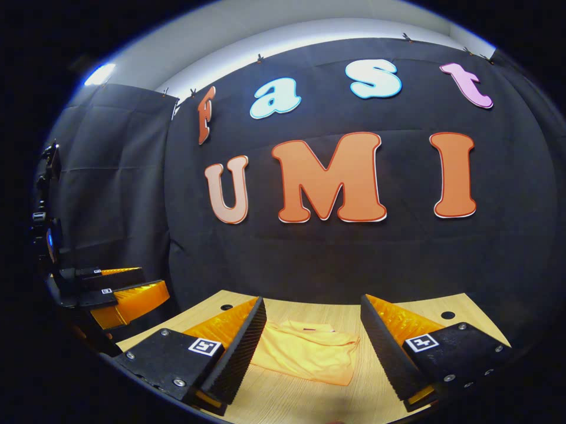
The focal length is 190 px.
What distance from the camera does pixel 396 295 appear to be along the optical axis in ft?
1.75

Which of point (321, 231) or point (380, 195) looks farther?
point (321, 231)

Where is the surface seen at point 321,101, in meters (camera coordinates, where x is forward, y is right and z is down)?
(0.573, 0.123, -0.463)

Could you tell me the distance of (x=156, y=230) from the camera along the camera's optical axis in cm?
80.4

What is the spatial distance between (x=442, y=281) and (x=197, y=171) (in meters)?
1.20

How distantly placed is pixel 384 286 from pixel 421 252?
0.19 meters

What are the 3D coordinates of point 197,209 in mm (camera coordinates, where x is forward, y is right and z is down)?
(875, -431, -14)

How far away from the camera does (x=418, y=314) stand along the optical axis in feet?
1.39

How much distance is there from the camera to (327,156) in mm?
585

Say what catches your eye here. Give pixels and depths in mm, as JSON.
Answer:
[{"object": "table", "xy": [431, 310], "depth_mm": 415}]

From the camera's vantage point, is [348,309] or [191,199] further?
[191,199]

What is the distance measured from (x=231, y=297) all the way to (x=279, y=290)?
0.23 metres

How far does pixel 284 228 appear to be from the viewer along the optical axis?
68.2 cm

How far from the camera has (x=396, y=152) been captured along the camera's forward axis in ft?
1.59

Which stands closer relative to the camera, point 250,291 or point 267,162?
point 267,162

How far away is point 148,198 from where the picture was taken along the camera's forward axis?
77.4cm

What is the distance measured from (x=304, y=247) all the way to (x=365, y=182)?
328 mm

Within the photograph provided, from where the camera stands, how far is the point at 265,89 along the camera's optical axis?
66.3cm
